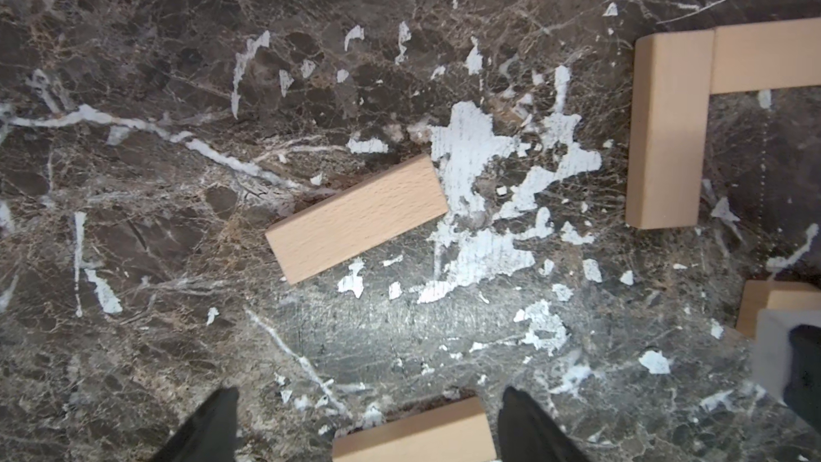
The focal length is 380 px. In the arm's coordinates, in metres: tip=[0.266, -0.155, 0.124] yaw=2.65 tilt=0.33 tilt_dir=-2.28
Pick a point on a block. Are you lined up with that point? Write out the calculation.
Block: pixel (435, 443)
Where the gripper would land: (354, 265)
Gap right in the image ≈ 0.044 m
Gap up in the image ≈ -0.095 m
Image right, in the arm's axes = (cos(yaw), sin(yaw)) = (cos(2.65), sin(2.65)) = (-0.882, 0.472)
Image up, in the arm's axes = (-sin(yaw), cos(yaw)) = (-0.472, -0.882)
Move = gap right · image right + gap up · image up = 0.044 · (-0.882, 0.472) + (-0.095) · (-0.472, -0.882) = (0.006, 0.105) m
New position = tip + move = (0.266, -0.155) + (0.006, 0.105) = (0.272, -0.050) m
Length of the move = √(0.006² + 0.105²) = 0.105 m
Lined up (within 0.02 m)? 0.105 ≥ 0.02, so no
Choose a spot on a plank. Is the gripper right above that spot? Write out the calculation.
Plank: pixel (818, 62)
Where the gripper would land: (354, 265)
Gap right in the image ≈ 0.223 m
Gap up in the image ≈ 0.096 m
Image right, in the arm's axes = (cos(yaw), sin(yaw)) = (cos(2.65), sin(2.65)) = (-0.882, 0.472)
Image up, in the arm's axes = (-sin(yaw), cos(yaw)) = (-0.472, -0.882)
Move = gap right · image right + gap up · image up = 0.223 · (-0.882, 0.472) + 0.096 · (-0.472, -0.882) = (-0.242, 0.021) m
New position = tip + move = (0.266, -0.155) + (-0.242, 0.021) = (0.024, -0.134) m
Length of the move = √((-0.242)² + 0.021²) = 0.243 m
Lined up (within 0.02 m)? 0.243 ≥ 0.02, so no
